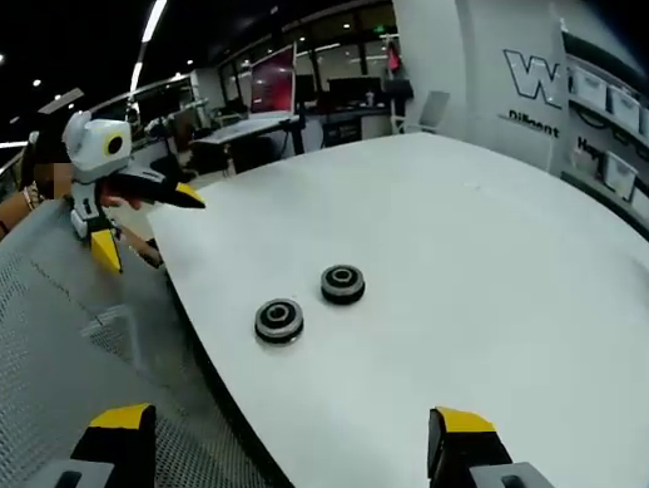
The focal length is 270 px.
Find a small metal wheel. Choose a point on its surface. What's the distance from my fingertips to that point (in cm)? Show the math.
Where the fingertips would meet: at (300, 401), depth ≈ 12.5 cm
Small metal wheel: at (280, 318), depth ≈ 21.6 cm
Ahead = object depth - fingertip depth = 21.6 - 12.5 = 9.1 cm
Right of the fingertips ≈ -1.4 cm
Down from the fingertips ≈ -3.0 cm
Distance = √(ahead² + right² + down²) = √(9.1² + (-1.4)² + (-3.0)²) = 9.7 cm
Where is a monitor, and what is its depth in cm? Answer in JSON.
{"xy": [271, 73], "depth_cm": 64.9}
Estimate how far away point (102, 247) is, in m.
0.216
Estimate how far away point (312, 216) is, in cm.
37.8
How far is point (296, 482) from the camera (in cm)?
13.4
